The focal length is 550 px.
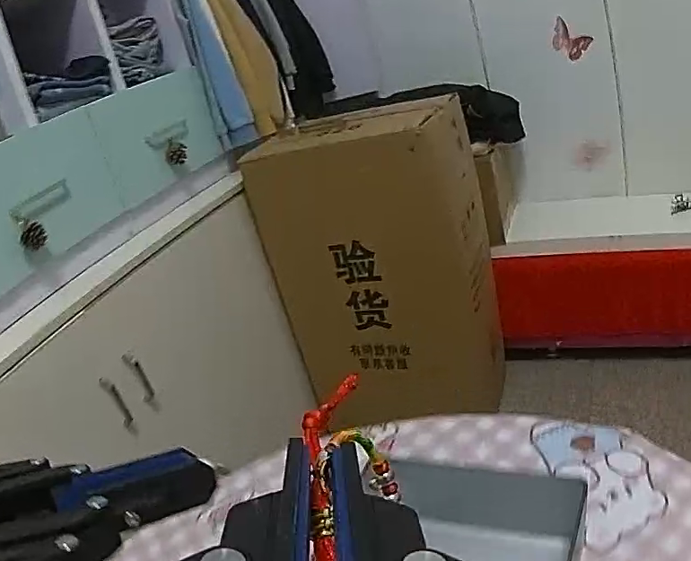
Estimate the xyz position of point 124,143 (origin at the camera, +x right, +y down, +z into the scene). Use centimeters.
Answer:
(-44.9, -28.8, 105.2)

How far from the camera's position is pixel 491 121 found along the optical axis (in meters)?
1.39

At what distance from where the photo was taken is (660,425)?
47.98 inches

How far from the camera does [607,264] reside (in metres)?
1.33

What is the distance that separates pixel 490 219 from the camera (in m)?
1.44

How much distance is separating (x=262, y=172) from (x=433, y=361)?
0.57m

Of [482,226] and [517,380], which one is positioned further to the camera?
[517,380]

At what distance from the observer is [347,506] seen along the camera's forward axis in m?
0.10

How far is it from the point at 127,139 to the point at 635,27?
1.37 metres

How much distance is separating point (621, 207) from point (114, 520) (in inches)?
63.79

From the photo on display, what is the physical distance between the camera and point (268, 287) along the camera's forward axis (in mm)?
1308

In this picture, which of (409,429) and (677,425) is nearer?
(409,429)

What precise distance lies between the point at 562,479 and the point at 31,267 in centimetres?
89.3

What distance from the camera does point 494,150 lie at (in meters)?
1.43

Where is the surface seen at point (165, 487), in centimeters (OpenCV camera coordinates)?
(-6.3, 7.3, 17.9)

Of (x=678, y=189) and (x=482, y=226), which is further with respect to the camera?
(x=678, y=189)

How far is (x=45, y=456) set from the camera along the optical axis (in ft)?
2.45
